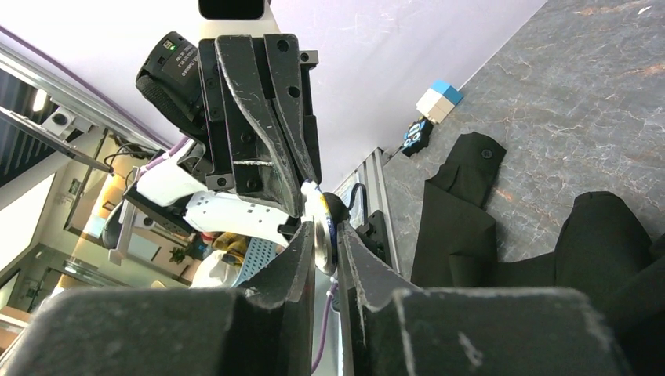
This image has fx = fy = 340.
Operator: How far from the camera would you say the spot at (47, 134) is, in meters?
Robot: 0.654 meters
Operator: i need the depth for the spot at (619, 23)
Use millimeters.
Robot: 370 millimeters
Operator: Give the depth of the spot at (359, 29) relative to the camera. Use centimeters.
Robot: 60.7 centimeters
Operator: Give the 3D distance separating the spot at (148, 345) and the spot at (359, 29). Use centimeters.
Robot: 65.4 centimeters
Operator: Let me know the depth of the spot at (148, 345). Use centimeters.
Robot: 3.1 centimeters
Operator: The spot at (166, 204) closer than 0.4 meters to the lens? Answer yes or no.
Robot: No
